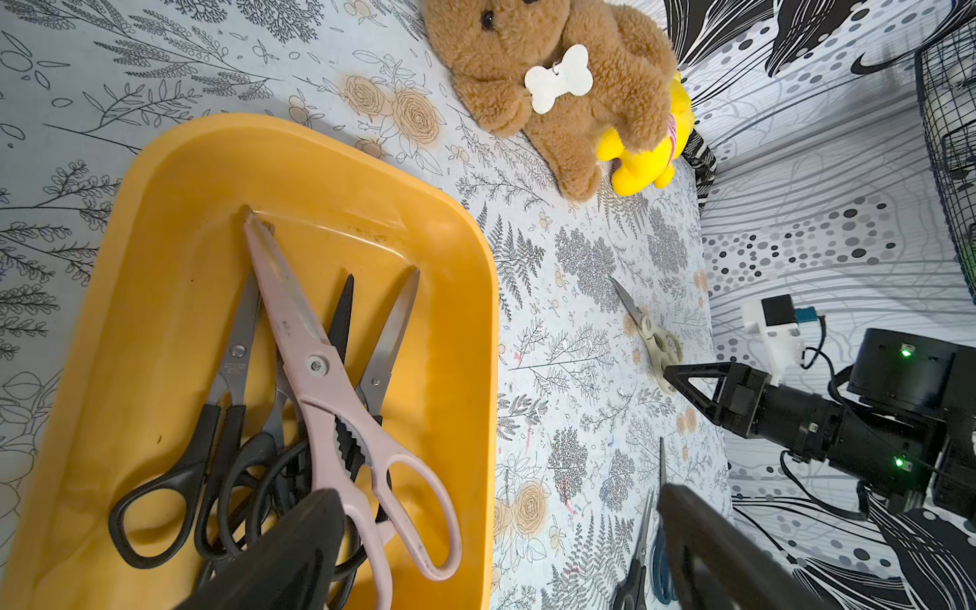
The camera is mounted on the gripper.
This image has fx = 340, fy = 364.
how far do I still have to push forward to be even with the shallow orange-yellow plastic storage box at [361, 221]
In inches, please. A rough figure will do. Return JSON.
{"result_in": 6}
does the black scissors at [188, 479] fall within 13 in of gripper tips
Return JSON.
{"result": true}
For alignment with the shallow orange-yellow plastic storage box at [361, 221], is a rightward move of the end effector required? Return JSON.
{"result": false}
